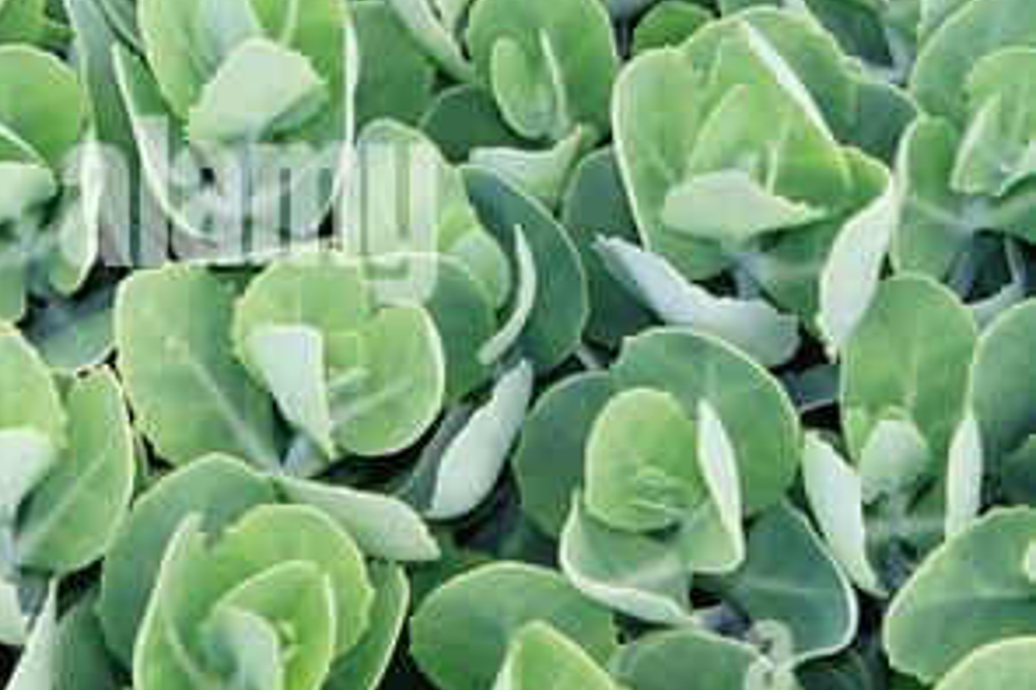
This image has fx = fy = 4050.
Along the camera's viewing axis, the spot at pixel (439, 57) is 109.5cm out.
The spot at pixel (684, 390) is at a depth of 100.1cm.
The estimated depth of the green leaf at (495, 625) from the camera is 97.8cm.
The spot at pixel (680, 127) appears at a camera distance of 102.8cm.
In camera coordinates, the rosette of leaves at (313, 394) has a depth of 98.1cm.
